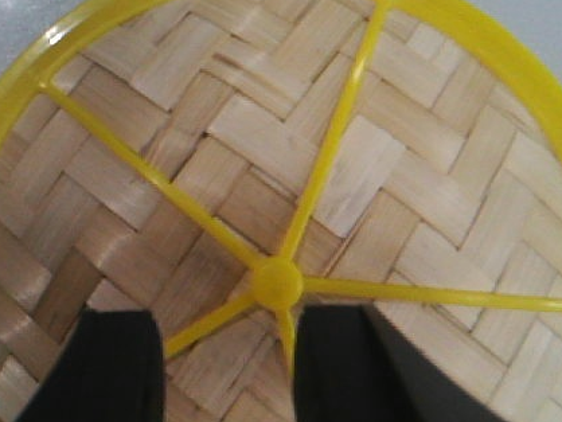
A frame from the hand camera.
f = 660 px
Measured from the camera, is the spot at pixel (x=558, y=63) farther than the spot at pixel (x=299, y=264)? Return a boolean.
Answer: True
Determine the distance from the spot at pixel (x=558, y=63) to the spot at pixel (x=299, y=264). Measure in meters. Tell me briefly.
Answer: That's roughly 0.125 m.
How far into the scene is the spot at pixel (x=428, y=246), counting from the camera? Measure in meters. Tell me briefly.
Answer: 0.194 m.
